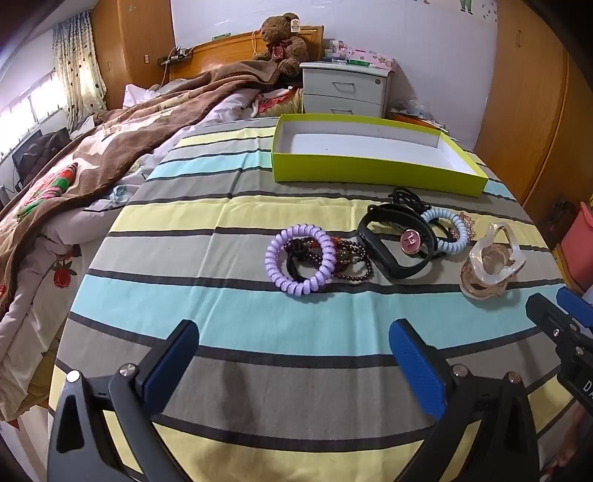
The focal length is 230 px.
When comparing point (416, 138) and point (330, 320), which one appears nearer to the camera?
point (330, 320)

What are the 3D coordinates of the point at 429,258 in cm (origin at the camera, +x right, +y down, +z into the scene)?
(10.1, 0.3, 14.7)

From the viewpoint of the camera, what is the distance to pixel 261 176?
0.803 ft

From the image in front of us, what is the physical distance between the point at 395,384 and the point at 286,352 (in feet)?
0.229

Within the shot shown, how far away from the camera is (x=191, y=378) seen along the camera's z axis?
11.5 centimetres

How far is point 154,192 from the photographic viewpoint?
242 millimetres

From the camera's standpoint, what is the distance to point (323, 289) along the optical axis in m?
0.155

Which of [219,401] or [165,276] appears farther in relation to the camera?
[165,276]

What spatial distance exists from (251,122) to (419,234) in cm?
36.0

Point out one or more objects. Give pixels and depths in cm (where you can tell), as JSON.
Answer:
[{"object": "lime green box", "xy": [371, 171], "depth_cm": 21.9}, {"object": "white nightstand", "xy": [345, 91], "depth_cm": 81.8}, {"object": "pink round charm", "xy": [410, 241], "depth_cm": 17.0}, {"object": "light blue coil tie", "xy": [450, 230]}, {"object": "purple coil hair tie", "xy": [300, 258]}, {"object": "brown blanket", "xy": [122, 148], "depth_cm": 47.7}]

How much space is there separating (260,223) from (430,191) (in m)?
0.200

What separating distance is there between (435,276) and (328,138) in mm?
251

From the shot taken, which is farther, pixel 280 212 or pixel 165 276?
pixel 280 212

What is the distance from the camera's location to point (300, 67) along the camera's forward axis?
2.694 feet

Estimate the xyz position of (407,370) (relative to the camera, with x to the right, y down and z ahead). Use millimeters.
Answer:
(52, 53, 85)

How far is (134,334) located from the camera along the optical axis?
13.1 cm

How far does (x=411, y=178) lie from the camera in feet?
0.727

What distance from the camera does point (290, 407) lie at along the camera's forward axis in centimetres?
10.7
